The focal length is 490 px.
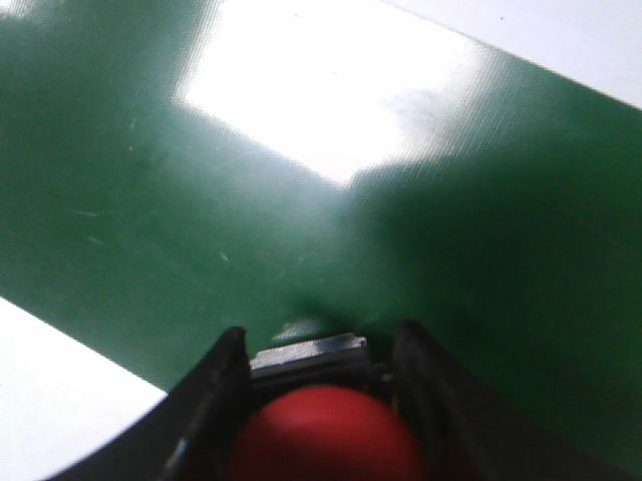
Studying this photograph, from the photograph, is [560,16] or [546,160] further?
[560,16]

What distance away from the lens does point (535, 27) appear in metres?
0.21

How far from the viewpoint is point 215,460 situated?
8.1 centimetres

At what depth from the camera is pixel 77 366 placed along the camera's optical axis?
26.6cm

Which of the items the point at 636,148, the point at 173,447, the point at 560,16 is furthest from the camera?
the point at 560,16

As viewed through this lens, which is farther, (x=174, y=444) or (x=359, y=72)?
(x=359, y=72)

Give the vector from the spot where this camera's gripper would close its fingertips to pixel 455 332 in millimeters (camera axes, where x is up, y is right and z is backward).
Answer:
(-1, 41, -40)

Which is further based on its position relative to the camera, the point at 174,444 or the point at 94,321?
the point at 94,321

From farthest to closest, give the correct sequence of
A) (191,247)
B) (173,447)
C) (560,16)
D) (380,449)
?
(560,16)
(191,247)
(380,449)
(173,447)

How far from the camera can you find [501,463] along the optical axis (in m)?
0.06

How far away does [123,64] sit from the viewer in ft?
0.57

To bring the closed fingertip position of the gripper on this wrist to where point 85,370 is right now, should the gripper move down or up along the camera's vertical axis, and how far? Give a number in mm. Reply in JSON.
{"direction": "down", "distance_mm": 44}

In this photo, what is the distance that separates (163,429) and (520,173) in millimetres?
122

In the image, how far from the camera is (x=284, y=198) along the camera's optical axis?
0.16 meters

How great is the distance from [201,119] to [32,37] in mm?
71

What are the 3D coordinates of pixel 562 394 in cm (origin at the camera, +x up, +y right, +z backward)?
(-5.0, 7.4, -15.2)

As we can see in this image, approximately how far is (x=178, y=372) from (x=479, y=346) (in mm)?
103

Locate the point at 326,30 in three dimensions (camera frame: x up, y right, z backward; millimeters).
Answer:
(63, 3, -157)

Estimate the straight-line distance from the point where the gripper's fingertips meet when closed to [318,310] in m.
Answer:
0.05

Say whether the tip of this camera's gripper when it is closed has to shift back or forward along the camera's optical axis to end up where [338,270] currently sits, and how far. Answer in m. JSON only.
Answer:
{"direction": "forward", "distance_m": 0.046}

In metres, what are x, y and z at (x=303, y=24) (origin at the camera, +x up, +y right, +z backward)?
(0.065, -0.005, -0.159)

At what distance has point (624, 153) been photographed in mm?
143

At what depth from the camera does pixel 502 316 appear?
0.503ft

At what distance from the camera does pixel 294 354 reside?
13.1 centimetres

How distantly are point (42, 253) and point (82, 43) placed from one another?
0.08 m

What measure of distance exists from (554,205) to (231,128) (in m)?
0.10

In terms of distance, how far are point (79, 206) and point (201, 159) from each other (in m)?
0.05
